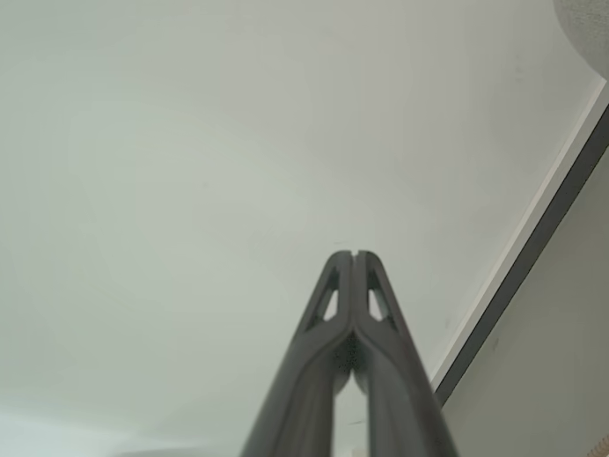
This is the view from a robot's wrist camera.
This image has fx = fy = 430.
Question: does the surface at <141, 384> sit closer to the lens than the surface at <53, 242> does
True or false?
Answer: false

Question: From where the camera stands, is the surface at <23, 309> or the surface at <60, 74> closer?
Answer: The surface at <60, 74> is closer to the camera.

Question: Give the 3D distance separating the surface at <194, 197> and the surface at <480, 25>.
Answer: I'd say 49.7 cm.

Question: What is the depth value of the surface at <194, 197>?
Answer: It's 71.7 cm away.

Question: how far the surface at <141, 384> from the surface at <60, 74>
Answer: Best guess: 63.0 cm.

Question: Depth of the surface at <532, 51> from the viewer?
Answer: It's 57.4 cm away.

